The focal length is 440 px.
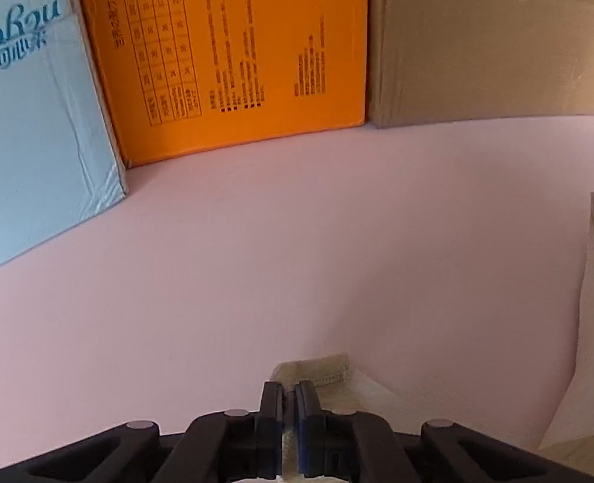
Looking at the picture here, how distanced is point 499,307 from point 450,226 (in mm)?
67

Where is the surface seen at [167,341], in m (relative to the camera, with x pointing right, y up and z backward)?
(-0.063, -0.048, -0.206)

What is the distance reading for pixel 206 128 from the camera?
329 mm

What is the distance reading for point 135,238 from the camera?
0.874ft

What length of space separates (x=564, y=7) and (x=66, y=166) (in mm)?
424

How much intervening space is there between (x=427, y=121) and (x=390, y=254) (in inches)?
6.79

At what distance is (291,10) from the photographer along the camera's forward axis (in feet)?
0.937

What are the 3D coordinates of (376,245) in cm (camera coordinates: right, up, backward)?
(4.6, -0.2, -25.3)

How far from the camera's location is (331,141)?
343mm

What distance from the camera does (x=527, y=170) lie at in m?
0.313

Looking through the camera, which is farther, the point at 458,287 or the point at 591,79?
the point at 591,79

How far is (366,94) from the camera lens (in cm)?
34.9

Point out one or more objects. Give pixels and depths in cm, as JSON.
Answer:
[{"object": "pale pink tabletop", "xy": [283, 268], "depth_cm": 24.1}, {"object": "orange box", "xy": [236, 13], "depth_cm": 27.8}, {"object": "plain brown cardboard box", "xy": [520, 13], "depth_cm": 30.6}]

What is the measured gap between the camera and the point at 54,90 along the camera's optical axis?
8.70 inches

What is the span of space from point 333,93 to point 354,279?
171 mm

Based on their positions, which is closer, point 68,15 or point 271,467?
point 271,467

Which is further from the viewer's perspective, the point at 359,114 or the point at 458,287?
the point at 359,114

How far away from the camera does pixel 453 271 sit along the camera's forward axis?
0.769 ft
